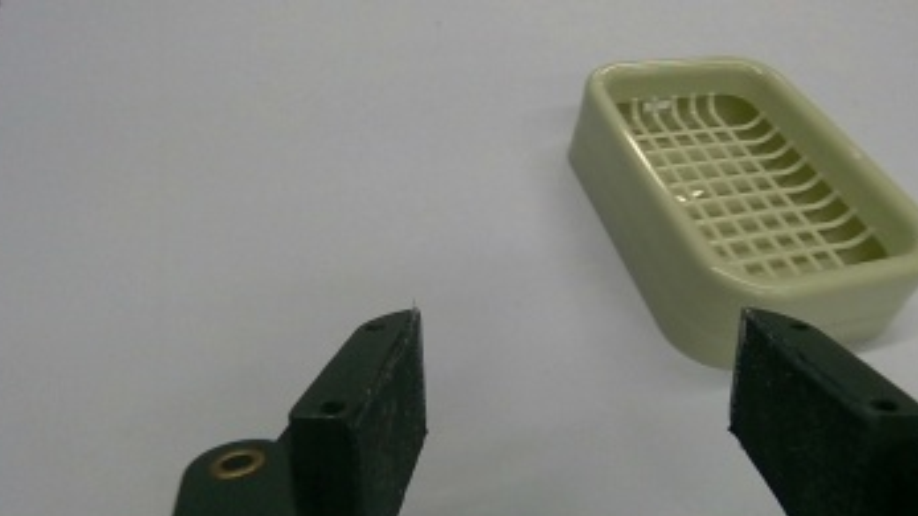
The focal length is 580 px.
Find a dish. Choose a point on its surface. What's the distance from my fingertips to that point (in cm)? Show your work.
Where the fingertips would meet: pixel (570, 356), depth ≈ 11.4 cm
Dish: pixel (755, 199), depth ≈ 20.2 cm
Forward = object depth - fingertip depth = 20.2 - 11.4 = 8.8 cm
Right of the fingertips ≈ 7.3 cm
Down from the fingertips ≈ -4.9 cm
Total distance = sqrt(forward^2 + right^2 + down^2) = sqrt(8.8^2 + 7.3^2 + (-4.9)^2) = 12.4 cm
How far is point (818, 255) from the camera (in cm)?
18.7
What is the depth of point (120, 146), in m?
0.21
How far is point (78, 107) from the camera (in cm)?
22.6
